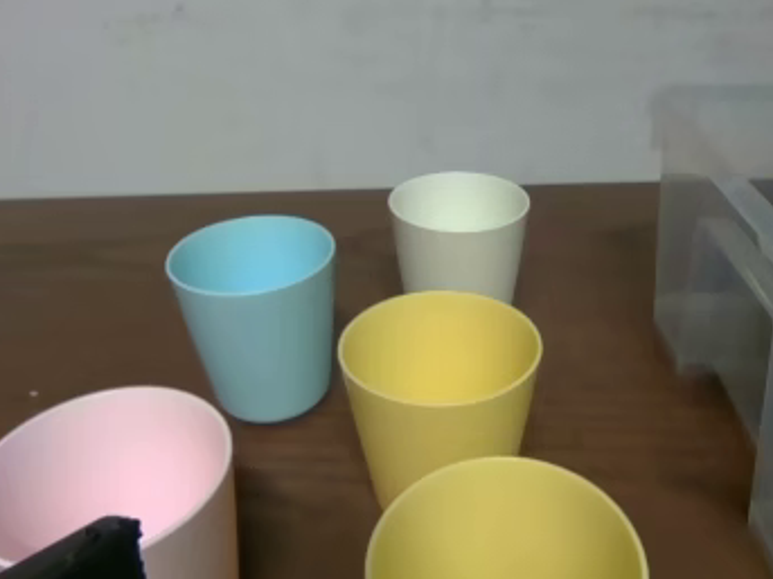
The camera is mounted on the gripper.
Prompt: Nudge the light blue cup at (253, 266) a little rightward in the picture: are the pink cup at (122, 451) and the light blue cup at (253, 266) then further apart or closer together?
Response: further apart

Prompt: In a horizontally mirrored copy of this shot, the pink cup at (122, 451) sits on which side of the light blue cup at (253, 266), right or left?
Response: right

